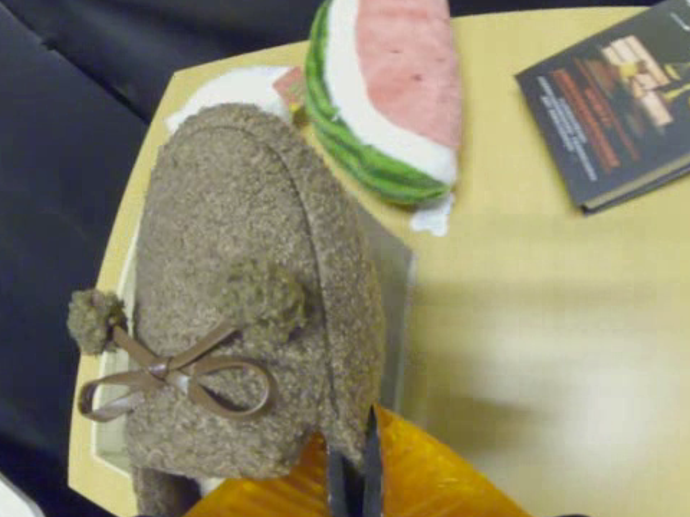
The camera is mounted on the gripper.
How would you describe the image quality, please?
Somewhat soft and grainy, with glare on the table
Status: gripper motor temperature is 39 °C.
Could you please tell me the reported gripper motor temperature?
The reported gripper motor temperature is 39 °C.
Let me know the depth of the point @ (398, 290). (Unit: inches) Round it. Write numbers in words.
Sixteen inches
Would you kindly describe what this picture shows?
A fuzzy brown shoe with a bow and pompoms is near orange gripper fingers on a light wooden table, with a plush watermelon slice and a dark book nearby.
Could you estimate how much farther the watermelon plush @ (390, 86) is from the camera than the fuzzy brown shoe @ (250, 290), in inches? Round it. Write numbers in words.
Ten inches
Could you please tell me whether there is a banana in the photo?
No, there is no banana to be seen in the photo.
